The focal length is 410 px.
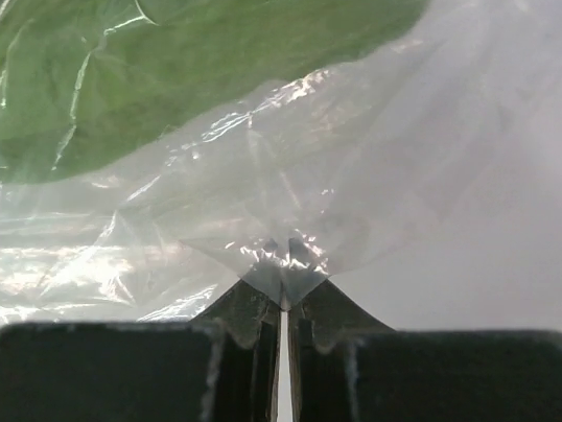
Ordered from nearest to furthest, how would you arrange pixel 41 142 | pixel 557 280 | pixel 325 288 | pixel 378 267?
pixel 325 288
pixel 41 142
pixel 378 267
pixel 557 280

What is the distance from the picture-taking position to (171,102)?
28.9 cm

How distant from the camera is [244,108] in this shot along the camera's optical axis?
297 millimetres

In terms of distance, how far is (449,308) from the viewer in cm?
32.1

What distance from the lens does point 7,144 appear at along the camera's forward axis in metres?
0.267

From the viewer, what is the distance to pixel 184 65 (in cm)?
29.5

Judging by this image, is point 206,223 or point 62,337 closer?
point 62,337

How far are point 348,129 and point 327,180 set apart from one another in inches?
1.81

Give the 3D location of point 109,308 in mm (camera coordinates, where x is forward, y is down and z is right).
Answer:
(268, 63, -112)

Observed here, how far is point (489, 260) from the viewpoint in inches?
13.25

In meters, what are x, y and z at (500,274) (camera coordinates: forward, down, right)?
(0.338, 0.053, 0.184)

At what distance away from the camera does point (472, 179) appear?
0.343 metres

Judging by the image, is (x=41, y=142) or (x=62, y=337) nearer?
(x=62, y=337)

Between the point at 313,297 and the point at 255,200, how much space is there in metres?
0.199

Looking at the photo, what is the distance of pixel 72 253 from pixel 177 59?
0.504 feet

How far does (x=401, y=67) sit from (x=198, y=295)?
24.5 cm

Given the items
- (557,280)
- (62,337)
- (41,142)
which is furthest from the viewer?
(557,280)

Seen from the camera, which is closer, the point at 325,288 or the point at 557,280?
the point at 325,288

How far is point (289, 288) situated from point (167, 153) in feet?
0.696

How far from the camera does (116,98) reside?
282 mm

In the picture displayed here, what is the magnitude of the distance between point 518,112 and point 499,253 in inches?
5.30

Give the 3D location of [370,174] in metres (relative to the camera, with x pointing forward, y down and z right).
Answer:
(0.315, -0.028, 0.069)

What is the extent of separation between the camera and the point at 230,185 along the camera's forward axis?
285 mm
